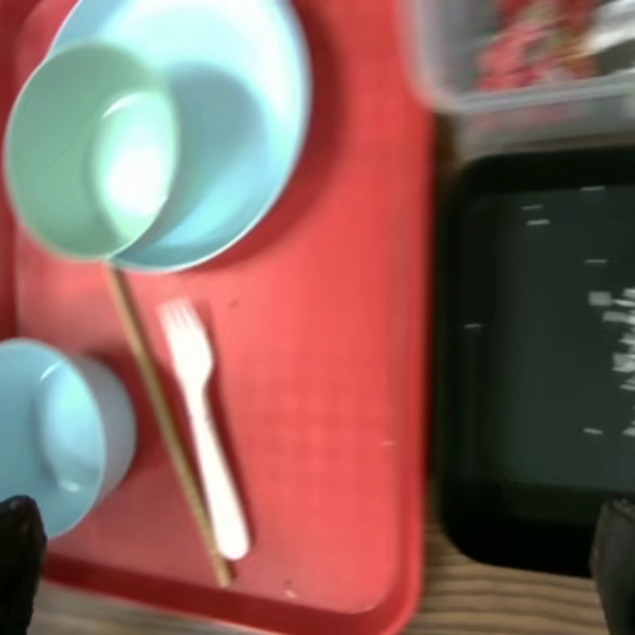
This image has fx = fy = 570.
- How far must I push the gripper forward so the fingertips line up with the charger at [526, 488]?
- not in this picture
- Along the approach axis only, how far from the fingertips to the black tray at [533, 353]?
- 18.1 centimetres
